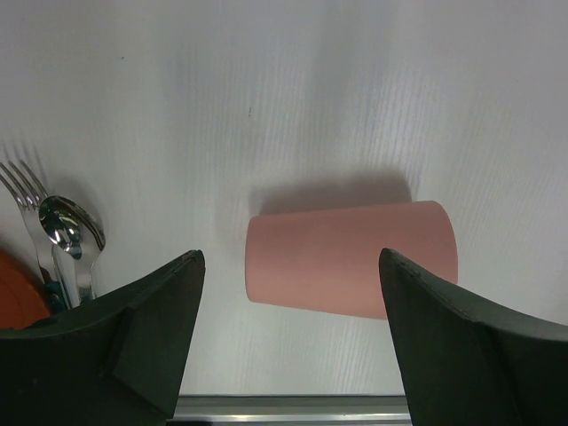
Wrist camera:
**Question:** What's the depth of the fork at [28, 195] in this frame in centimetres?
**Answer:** 24.7 cm

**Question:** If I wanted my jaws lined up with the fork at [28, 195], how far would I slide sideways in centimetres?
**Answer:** left 18.9 cm

